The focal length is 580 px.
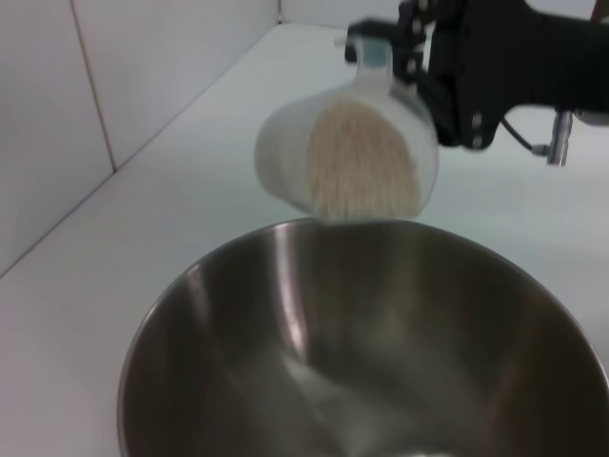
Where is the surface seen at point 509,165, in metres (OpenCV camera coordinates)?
(0.200, -0.062, 0.552)

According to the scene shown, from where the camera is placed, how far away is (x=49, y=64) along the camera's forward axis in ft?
1.46

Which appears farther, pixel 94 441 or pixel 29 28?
pixel 29 28

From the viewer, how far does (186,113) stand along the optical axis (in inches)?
24.99

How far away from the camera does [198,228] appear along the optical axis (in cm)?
48.7

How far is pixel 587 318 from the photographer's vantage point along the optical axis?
40.8 centimetres

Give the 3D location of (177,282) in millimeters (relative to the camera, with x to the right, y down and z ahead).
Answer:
(-66, 28, 319)

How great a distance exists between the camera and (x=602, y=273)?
44.1 centimetres

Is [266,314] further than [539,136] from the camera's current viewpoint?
No

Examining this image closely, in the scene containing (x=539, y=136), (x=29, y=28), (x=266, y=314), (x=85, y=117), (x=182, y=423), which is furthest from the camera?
(x=539, y=136)

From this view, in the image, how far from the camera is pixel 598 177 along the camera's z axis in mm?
535

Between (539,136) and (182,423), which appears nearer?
(182,423)

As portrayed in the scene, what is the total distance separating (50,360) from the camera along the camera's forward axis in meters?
0.39

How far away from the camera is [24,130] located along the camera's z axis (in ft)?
1.43

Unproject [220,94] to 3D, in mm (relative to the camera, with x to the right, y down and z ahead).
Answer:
(-90, -157, 669)

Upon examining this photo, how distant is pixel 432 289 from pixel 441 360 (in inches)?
1.74

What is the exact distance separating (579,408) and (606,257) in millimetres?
203

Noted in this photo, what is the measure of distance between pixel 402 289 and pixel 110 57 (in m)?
0.32

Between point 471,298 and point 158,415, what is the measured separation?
195 mm

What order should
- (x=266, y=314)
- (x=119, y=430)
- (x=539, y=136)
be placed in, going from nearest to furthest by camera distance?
(x=119, y=430) < (x=266, y=314) < (x=539, y=136)

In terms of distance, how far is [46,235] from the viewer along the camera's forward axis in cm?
48.3

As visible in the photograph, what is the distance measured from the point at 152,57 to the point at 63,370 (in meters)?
0.32

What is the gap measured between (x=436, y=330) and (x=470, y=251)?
56 mm
